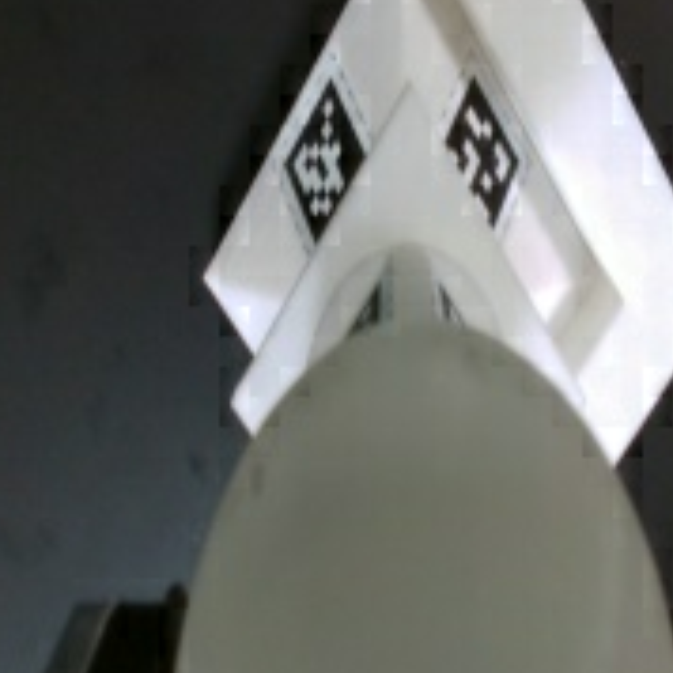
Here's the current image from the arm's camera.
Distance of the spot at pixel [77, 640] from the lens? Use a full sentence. The spot at pixel [77, 640] has a depth from the camera of 9.2 centimetres.
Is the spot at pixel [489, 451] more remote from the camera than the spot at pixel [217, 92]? No.
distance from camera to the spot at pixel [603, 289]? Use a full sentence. The photo places the spot at pixel [603, 289] at a depth of 16.8 centimetres.
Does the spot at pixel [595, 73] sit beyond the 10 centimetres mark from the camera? Yes.
